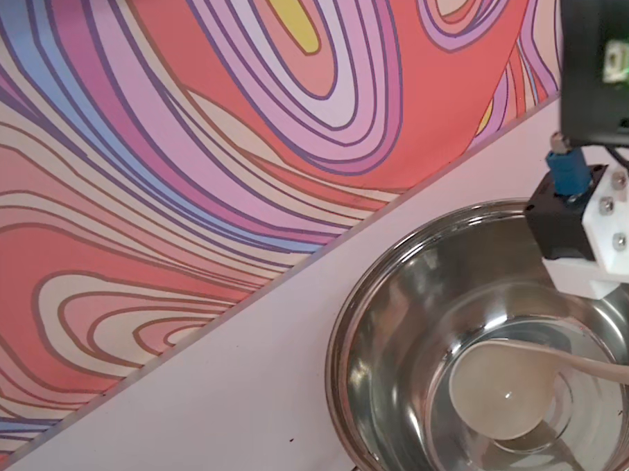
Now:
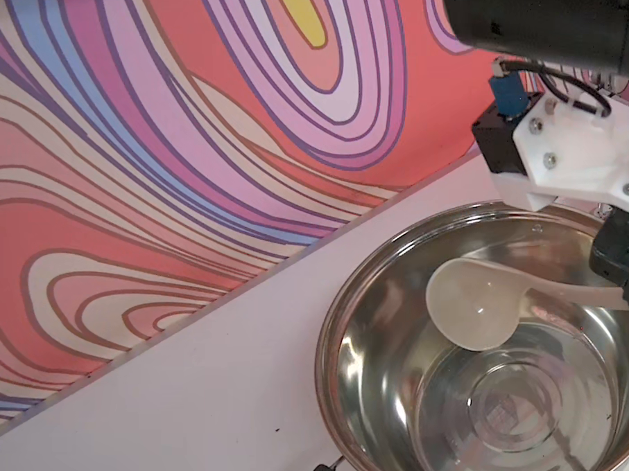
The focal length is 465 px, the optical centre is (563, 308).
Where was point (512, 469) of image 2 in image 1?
[524, 468]
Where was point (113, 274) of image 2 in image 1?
[121, 293]
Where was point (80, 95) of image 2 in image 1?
[78, 116]
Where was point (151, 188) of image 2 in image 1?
[154, 205]
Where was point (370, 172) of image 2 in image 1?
[370, 175]
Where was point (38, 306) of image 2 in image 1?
[50, 328]
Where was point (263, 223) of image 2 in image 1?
[267, 233]
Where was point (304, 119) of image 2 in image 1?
[301, 127]
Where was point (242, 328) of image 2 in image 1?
[251, 340]
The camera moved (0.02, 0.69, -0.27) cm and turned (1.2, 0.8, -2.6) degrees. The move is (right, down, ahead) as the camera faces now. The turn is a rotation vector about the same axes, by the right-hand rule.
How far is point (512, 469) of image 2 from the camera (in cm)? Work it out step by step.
In image 1: (524, 468)
Lens distortion: small, but non-square pixels can throw off triangulation
Depth ~ 39.7 cm
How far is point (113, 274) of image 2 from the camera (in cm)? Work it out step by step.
In image 1: (121, 293)
Lens distortion: small
Corrected for the turn = (121, 293) rotated by (-1.2, -0.8, 2.6) degrees = (110, 282)
Shift in y = 282 - 274 = 8 px, too small to triangulate
Depth ~ 45.4 cm
